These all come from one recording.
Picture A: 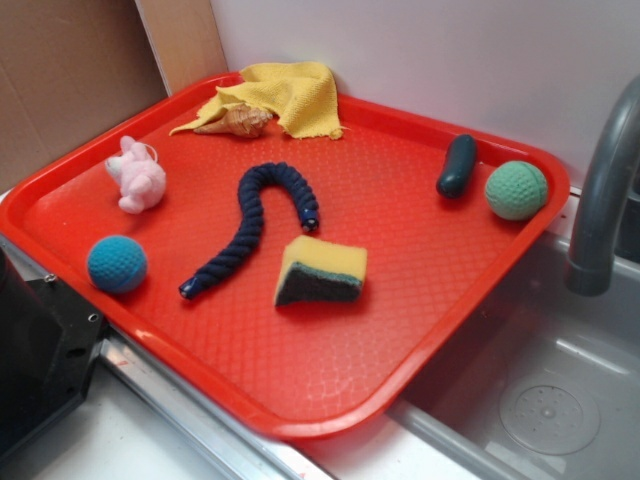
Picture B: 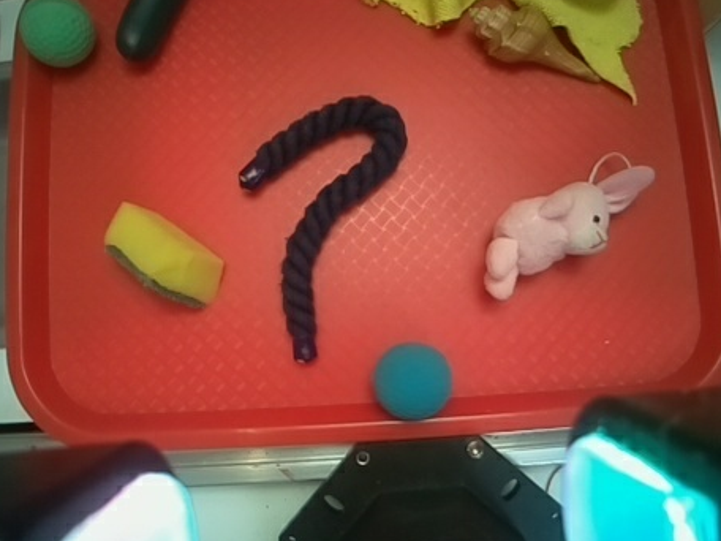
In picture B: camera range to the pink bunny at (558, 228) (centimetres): 25.7
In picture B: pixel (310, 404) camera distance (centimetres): 28.7
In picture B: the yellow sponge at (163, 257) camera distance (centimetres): 26.6
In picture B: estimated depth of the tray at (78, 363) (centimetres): 29.2
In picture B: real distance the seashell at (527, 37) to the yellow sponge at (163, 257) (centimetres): 22.7
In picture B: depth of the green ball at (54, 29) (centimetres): 29.0
